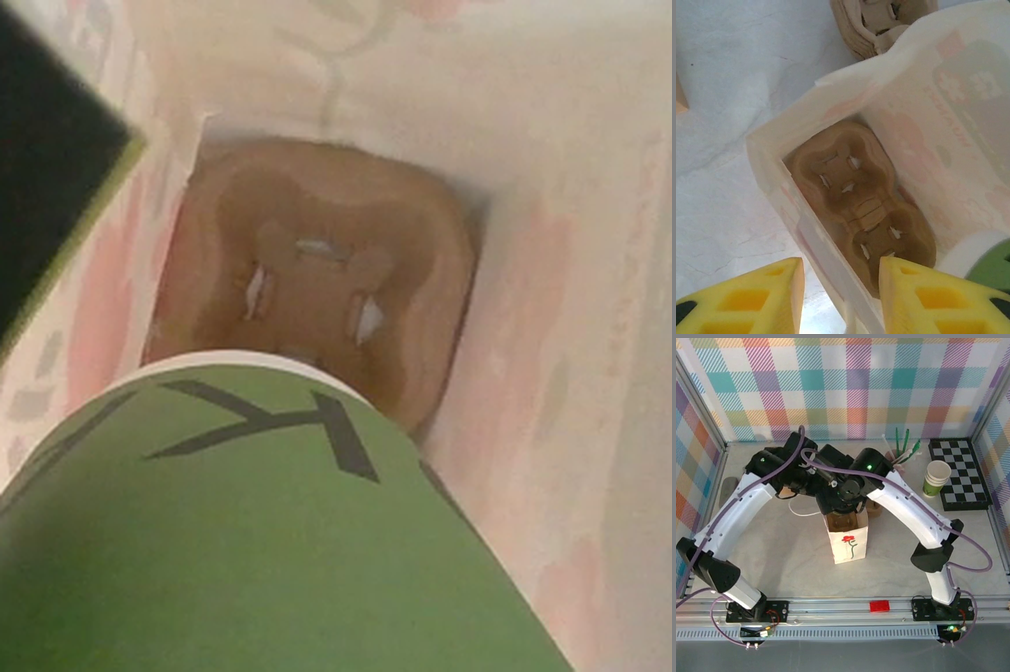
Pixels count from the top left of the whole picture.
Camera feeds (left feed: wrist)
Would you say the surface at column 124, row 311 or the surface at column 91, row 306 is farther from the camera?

Probably the surface at column 124, row 311.

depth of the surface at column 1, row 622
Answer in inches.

Close to 2.5 inches.

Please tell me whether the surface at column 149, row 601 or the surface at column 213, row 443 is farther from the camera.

The surface at column 213, row 443 lies farther out.

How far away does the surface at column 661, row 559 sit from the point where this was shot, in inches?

The camera is 5.8 inches from the surface at column 661, row 559.

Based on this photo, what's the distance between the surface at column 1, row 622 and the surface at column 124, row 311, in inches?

Close to 8.6 inches.

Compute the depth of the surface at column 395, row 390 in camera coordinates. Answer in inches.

13.7 inches.

